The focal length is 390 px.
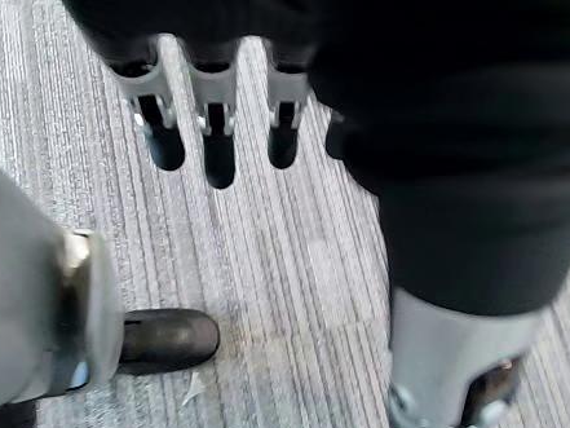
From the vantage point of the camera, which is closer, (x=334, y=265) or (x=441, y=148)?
(x=441, y=148)

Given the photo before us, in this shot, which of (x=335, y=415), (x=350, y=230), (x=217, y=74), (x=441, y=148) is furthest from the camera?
(x=350, y=230)

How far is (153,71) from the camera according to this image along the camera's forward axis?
0.12 metres

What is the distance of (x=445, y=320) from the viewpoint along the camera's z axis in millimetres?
62

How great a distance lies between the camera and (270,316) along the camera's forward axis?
1.459 feet

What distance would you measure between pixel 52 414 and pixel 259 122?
413 mm

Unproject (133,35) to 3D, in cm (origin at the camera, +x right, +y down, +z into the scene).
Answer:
(-3.0, -3.5, 8.0)

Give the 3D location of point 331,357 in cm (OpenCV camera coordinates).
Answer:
(5.5, 16.7, 44.6)

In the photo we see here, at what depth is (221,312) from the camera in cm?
43.2

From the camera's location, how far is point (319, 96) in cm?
6.1

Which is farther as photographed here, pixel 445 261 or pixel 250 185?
pixel 250 185

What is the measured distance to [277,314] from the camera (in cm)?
44.7

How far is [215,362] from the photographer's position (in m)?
0.41

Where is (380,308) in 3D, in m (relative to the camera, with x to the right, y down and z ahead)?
(0.119, 0.118, 0.484)

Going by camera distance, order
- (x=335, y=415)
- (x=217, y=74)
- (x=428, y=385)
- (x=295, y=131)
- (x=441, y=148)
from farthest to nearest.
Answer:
(x=335, y=415), (x=295, y=131), (x=217, y=74), (x=428, y=385), (x=441, y=148)

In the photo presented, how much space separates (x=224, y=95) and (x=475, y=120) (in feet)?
0.37

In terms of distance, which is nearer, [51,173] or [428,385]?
[428,385]

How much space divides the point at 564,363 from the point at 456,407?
58.3cm

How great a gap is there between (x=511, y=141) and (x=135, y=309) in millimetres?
423

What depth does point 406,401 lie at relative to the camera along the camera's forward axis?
0.266ft

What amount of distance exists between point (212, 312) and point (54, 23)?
42.3 centimetres

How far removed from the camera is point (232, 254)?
1.506ft
